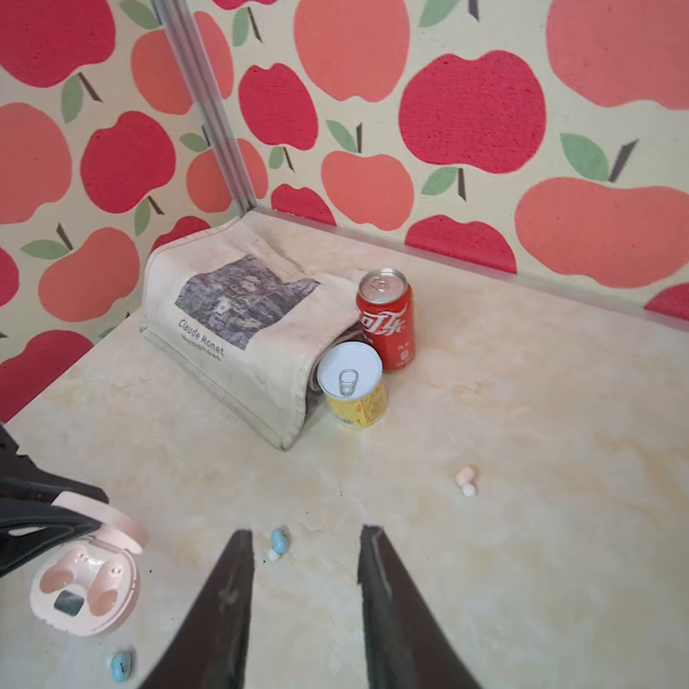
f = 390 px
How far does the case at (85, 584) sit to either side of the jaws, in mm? left: 117 mm
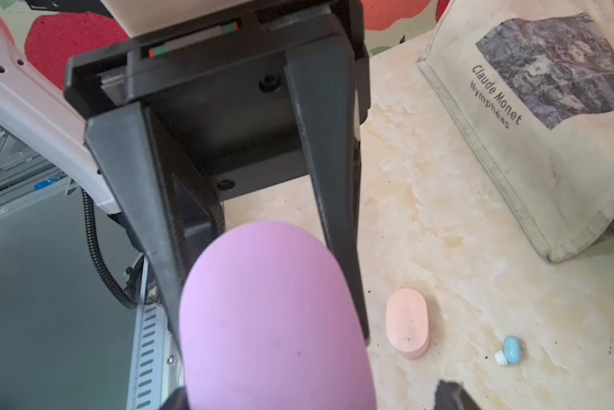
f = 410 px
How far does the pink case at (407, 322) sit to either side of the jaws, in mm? right: 89 mm
